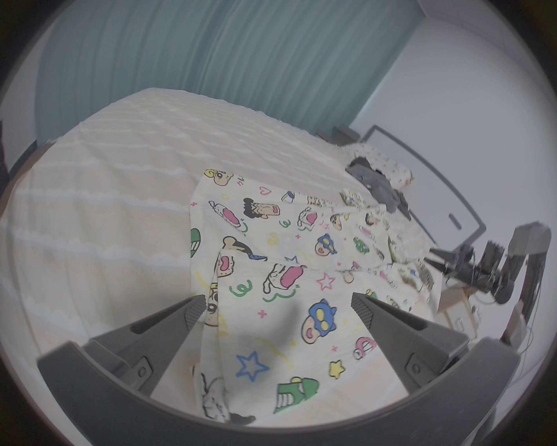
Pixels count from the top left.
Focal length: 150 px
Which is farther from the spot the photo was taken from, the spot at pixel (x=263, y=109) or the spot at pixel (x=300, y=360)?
The spot at pixel (x=263, y=109)

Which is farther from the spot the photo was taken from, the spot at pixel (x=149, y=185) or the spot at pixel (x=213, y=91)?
The spot at pixel (x=213, y=91)

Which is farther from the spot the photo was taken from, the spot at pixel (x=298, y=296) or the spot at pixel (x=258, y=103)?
The spot at pixel (x=258, y=103)

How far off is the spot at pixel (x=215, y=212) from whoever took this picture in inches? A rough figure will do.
7 inches

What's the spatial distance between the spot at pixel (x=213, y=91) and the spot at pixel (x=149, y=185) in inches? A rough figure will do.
48 inches

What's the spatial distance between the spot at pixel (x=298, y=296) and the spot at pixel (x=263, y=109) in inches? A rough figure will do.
58 inches

